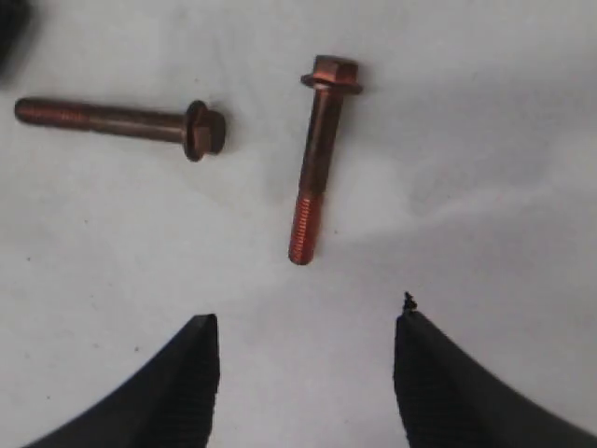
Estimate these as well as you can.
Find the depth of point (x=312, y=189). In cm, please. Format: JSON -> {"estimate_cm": 16.0}
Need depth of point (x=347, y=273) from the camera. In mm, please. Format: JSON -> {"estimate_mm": 185}
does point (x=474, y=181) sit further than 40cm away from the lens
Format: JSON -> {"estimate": false}
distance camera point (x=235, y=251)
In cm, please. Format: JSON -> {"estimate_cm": 18.5}
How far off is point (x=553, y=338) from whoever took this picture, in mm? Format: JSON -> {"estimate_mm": 185}
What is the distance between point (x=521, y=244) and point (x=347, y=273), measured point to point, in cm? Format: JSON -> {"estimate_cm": 6.8}
